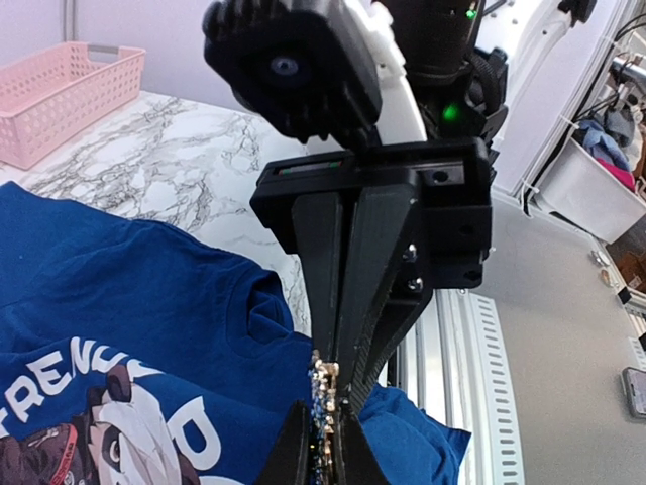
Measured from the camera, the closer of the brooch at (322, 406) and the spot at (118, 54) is the brooch at (322, 406).
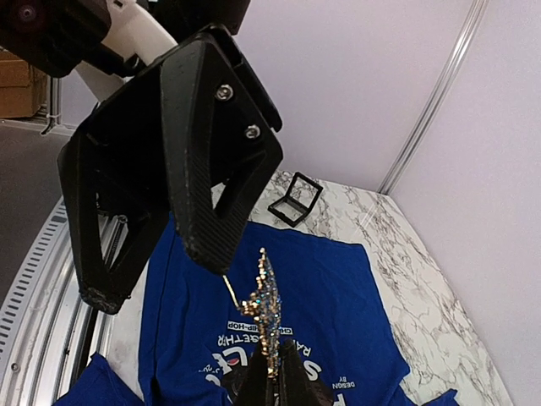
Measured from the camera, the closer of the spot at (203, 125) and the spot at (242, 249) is the spot at (203, 125).
